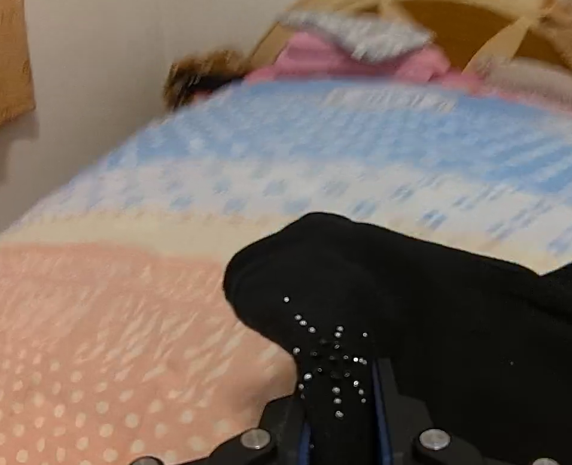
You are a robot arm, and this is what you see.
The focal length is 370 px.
Where along the depth axis is the bed near (56, 377), counting from the camera? Measure in millimetres. No need to be exact.
Answer: 214 millimetres
Would pixel (228, 4) be more than 4000 millimetres from the camera in this shot?
Answer: no
Depth reading at pixel (134, 432)? Measure in millimetres. No need to be exact.
Answer: 181 millimetres
Looking from the camera, how much further away is pixel (69, 111) than pixel (344, 118)? Measure in millimetres. No need to be exact.
Answer: 605 millimetres
